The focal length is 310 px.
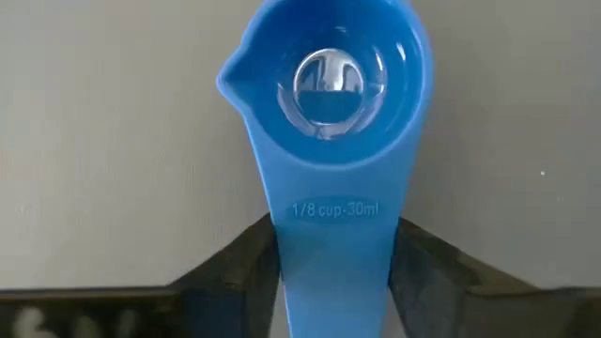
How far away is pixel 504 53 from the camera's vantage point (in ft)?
0.35

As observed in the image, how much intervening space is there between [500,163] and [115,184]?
0.477 feet

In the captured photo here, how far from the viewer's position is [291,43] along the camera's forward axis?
0.09 meters

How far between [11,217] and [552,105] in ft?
0.69

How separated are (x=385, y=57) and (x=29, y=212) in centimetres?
14.2

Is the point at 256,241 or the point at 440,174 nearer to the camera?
the point at 256,241

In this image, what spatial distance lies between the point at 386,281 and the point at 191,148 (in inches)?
3.25

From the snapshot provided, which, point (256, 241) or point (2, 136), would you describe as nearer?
point (256, 241)

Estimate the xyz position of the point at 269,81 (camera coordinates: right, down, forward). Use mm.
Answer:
(-10, -26, 87)

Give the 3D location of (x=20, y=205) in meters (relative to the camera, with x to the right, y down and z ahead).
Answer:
(-0.110, 0.013, 0.117)

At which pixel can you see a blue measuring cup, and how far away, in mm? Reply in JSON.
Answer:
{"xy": [324, 89], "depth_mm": 91}

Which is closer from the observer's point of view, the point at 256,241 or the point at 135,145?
the point at 256,241

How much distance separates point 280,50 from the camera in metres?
0.09

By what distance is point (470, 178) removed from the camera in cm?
11.3

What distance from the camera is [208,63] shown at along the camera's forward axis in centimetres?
11.0

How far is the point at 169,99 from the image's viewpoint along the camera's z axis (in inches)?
4.38

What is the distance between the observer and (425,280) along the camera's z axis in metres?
0.07

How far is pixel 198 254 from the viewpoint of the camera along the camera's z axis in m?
0.12
